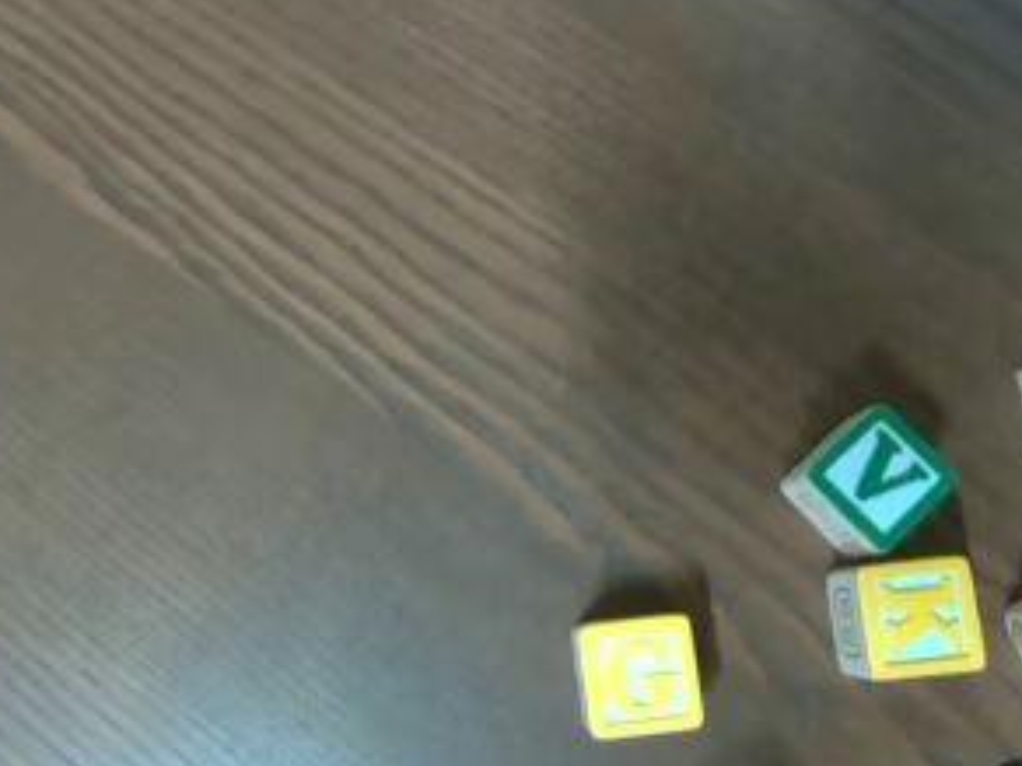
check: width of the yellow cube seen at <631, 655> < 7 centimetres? yes
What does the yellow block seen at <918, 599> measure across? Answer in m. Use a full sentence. The width of the yellow block seen at <918, 599> is 0.030 metres.
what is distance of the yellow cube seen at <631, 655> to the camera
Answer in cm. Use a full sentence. Along the camera's viewing axis, the yellow cube seen at <631, 655> is 30.6 centimetres out.
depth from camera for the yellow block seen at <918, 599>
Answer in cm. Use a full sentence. From the lens, the yellow block seen at <918, 599> is about 30.3 centimetres away.
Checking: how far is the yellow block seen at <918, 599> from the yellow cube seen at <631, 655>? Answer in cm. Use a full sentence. A straight line from the yellow block seen at <918, 599> to the yellow cube seen at <631, 655> would be 7.8 centimetres long.
